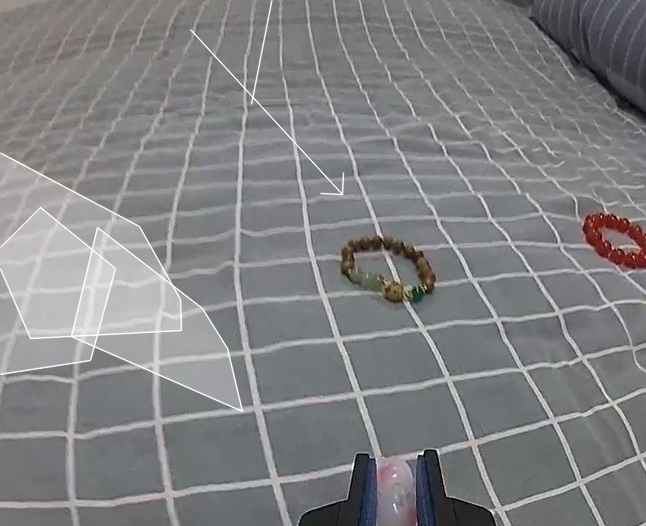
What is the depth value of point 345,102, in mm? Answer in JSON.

{"value_mm": 559}

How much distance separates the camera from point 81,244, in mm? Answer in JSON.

{"value_mm": 327}

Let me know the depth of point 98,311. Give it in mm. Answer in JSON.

{"value_mm": 277}

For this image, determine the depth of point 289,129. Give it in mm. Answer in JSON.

{"value_mm": 489}

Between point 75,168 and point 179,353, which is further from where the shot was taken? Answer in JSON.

{"value": "point 75,168"}

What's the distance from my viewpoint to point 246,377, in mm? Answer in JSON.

{"value_mm": 241}

